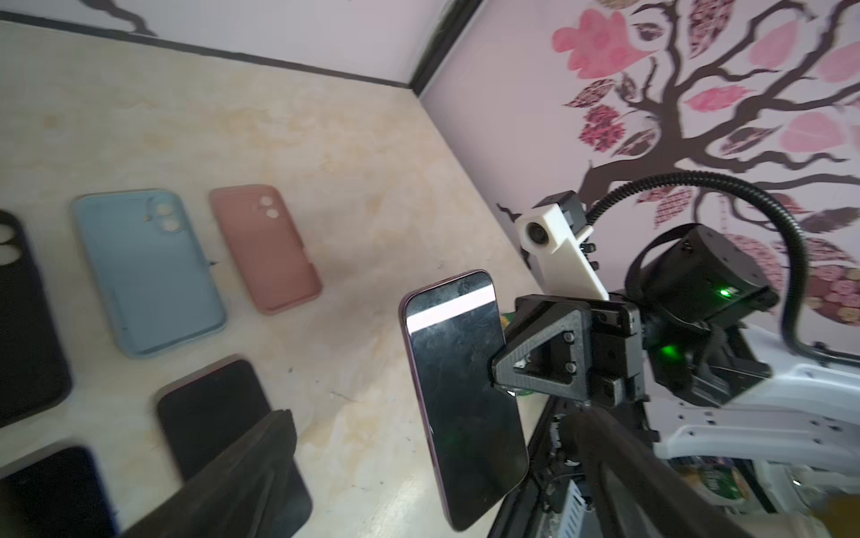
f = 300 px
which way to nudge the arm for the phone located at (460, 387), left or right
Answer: right
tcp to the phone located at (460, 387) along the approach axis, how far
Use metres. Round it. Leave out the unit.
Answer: 0.08
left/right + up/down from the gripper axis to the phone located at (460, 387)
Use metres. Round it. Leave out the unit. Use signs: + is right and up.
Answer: 0.02, -0.07
